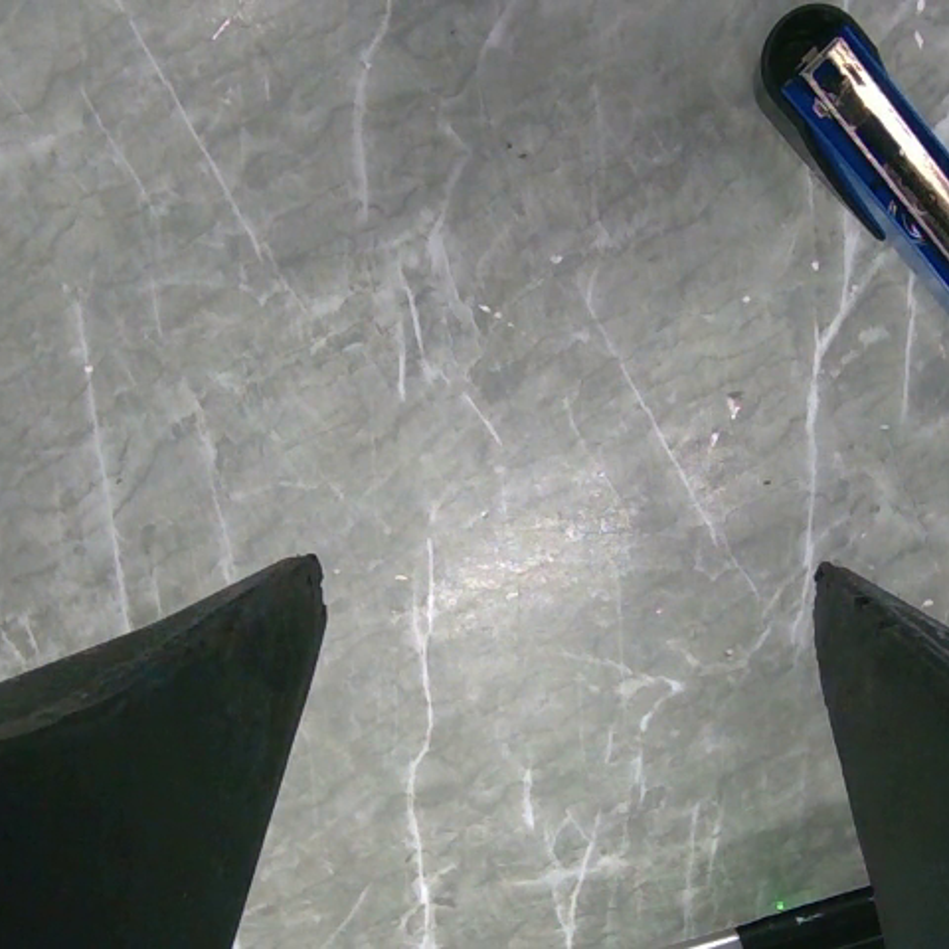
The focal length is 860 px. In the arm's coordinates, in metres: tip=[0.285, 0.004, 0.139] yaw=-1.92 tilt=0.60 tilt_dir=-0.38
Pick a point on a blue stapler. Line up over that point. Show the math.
Blue stapler: pixel (843, 113)
Going straight down, the gripper lands at: (574, 417)
Offset right in the image ≈ 0.071 m
Offset up in the image ≈ 0.089 m
Image right, in the arm's axes = (cos(yaw), sin(yaw)) = (cos(-1.92), sin(-1.92)) = (-0.342, -0.940)
Image up, in the arm's axes = (-sin(yaw), cos(yaw)) = (0.940, -0.342)
Move = offset right * image right + offset up * image up = 0.071 * (-0.342, -0.940) + 0.089 * (0.940, -0.342) = (0.059, -0.097) m
Target = tip + move = (0.285, 0.004) + (0.059, -0.097) = (0.344, -0.093) m
Length of the move = sqrt(0.059^2 + (-0.097)^2) = 0.114 m
Lined up before the move (within 0.02 m)? 0.114 >= 0.02, so no
